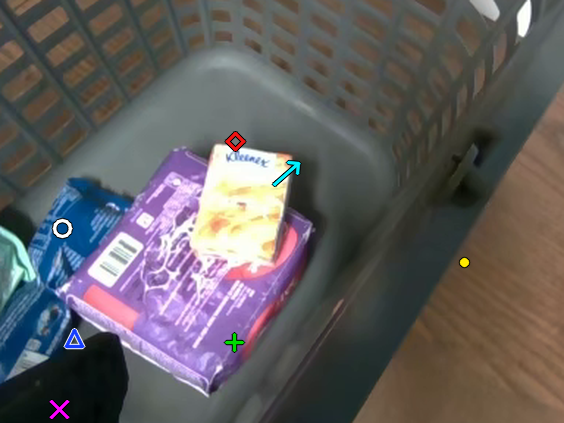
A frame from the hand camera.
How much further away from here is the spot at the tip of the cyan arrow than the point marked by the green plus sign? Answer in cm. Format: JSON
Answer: {"estimate_cm": 10.4}
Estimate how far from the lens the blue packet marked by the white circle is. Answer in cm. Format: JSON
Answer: {"estimate_cm": 36.5}
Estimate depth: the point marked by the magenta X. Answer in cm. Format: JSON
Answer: {"estimate_cm": 8.5}
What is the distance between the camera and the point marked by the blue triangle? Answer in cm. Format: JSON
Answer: {"estimate_cm": 36.6}
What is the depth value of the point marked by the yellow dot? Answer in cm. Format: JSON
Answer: {"estimate_cm": 41.4}
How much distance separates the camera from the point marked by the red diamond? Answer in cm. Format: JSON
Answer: {"estimate_cm": 42.3}
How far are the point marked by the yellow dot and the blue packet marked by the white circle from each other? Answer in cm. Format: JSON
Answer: {"estimate_cm": 32.5}
